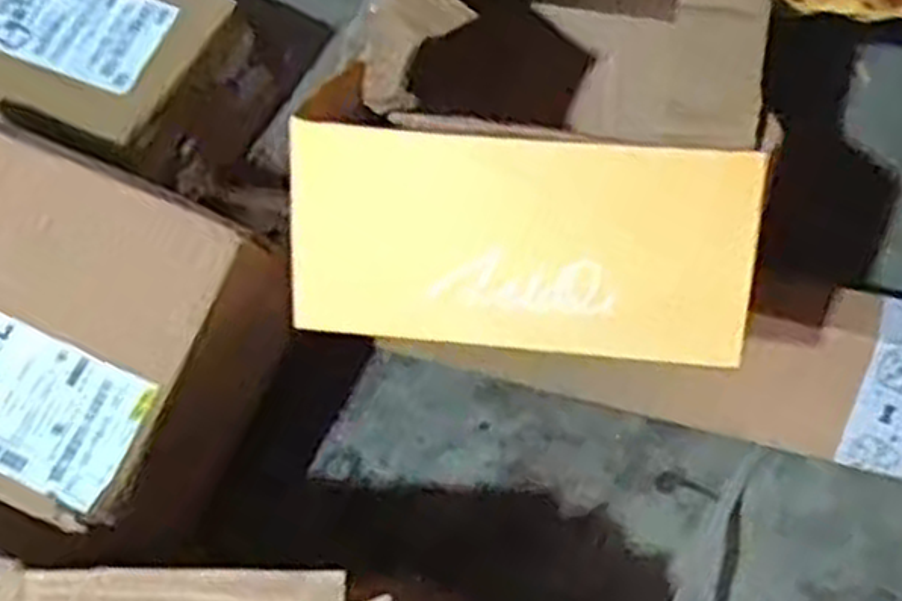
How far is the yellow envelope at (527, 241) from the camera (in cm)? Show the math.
Edge pixels: (290, 229), (754, 262)
True span ≈ 22.0 cm
Span in the image = sqrt((754 - 290)^2 + (262 - 229)^2) = 465 px
Focal length ≈ 1100 px
Depth = focal length * true span / span in the image = 1100 * 22.0 / 465 = 52.0 cm
